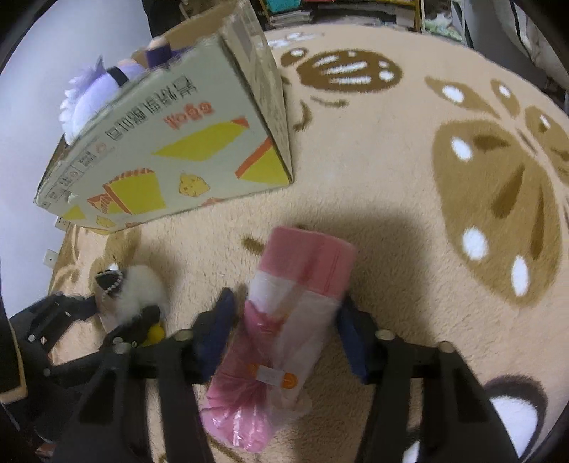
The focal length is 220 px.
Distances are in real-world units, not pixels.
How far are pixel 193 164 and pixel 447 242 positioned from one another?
158mm

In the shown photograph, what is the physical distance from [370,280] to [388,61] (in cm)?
25.2

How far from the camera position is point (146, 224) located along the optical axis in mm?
184

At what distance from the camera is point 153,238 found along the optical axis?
0.174 metres

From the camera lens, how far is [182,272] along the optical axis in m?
0.151

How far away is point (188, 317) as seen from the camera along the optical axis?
136 mm

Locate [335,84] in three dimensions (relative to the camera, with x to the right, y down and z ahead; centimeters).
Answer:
(5.2, -15.3, 17.8)

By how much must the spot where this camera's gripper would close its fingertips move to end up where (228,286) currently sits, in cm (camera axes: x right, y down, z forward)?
(-3.7, -0.4, 0.7)

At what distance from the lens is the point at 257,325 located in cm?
10.1

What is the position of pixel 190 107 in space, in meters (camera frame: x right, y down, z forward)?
(-0.041, -0.057, 0.079)

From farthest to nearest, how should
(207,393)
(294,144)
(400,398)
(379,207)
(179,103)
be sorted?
1. (294,144)
2. (379,207)
3. (207,393)
4. (179,103)
5. (400,398)

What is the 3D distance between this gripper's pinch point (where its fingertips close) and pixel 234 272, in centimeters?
3.7

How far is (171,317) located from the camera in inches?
5.52

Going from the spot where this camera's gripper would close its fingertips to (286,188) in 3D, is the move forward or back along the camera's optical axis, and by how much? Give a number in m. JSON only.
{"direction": "forward", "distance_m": 0.021}

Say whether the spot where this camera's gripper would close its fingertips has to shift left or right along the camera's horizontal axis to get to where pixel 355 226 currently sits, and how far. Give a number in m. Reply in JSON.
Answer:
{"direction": "right", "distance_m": 0.042}

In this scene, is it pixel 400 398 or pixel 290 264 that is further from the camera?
pixel 290 264

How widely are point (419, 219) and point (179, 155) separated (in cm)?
14.6

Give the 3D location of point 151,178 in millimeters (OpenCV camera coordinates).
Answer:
(-87, -38, 122)

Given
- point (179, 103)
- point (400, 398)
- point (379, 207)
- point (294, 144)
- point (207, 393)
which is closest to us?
point (400, 398)

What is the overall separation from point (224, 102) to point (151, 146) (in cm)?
4.8

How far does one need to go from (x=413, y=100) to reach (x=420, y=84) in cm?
4.0

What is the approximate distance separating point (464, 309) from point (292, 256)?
0.349 feet

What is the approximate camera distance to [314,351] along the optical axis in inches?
3.78

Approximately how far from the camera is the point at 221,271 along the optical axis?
0.142 m

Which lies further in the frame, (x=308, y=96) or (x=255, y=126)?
(x=308, y=96)

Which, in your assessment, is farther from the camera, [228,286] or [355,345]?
[228,286]

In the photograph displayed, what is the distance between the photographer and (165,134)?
91 mm
